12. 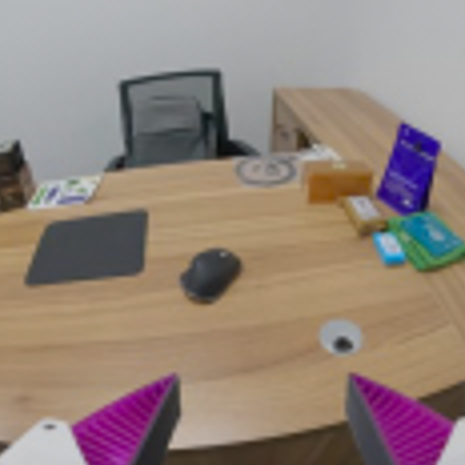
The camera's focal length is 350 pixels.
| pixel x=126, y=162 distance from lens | 1.29 m. |
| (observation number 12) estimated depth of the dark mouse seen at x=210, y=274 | 0.56 m. |
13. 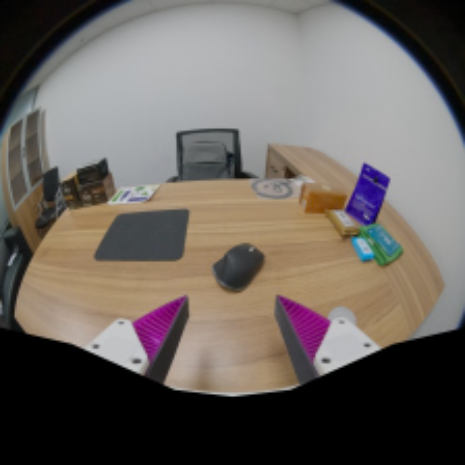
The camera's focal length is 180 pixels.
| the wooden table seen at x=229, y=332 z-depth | 0.26 m. |
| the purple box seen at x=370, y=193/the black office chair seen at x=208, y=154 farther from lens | The black office chair. |
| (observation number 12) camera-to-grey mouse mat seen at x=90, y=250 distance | 0.68 m. |
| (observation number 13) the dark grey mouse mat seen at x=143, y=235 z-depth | 0.45 m. |
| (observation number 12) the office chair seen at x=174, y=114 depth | 1.26 m. |
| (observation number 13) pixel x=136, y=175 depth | 1.74 m. |
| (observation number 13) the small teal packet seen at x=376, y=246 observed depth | 0.39 m. |
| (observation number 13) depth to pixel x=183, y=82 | 1.20 m. |
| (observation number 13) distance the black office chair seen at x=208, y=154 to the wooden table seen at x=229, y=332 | 0.99 m. |
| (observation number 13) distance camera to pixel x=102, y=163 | 0.52 m. |
